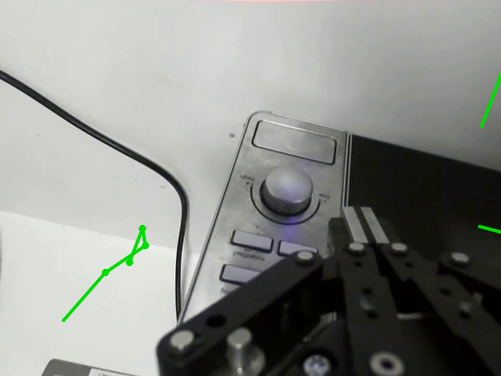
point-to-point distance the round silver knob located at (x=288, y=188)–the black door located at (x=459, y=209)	12.4 centimeters.
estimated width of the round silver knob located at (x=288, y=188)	3.2 centimeters.
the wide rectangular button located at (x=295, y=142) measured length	5.9 centimeters.
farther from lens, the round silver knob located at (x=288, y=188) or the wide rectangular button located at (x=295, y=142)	The wide rectangular button.
